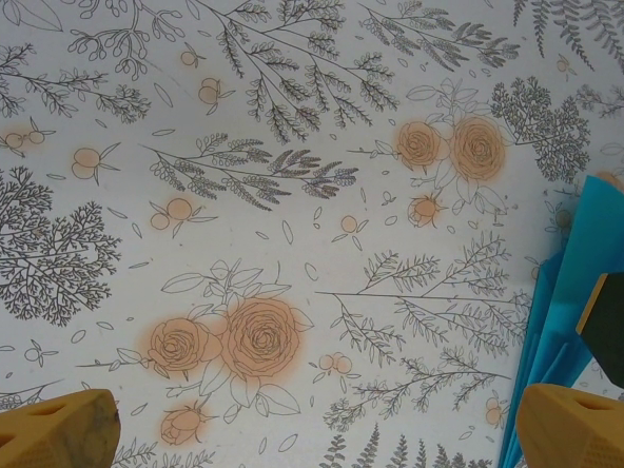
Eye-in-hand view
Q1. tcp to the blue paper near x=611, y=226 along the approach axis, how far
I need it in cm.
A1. I'd say 17 cm.

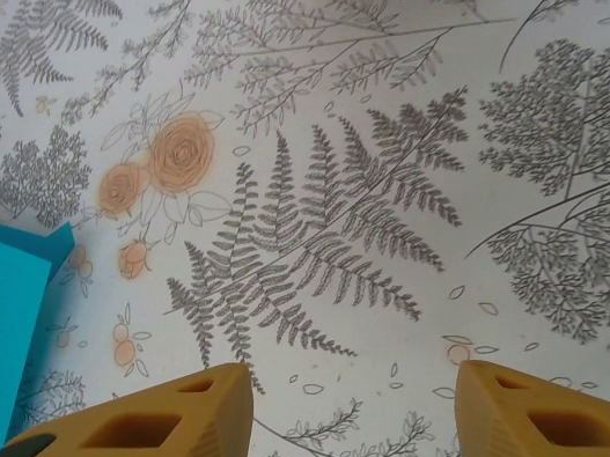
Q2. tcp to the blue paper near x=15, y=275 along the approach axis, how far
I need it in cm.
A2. I'd say 11 cm.

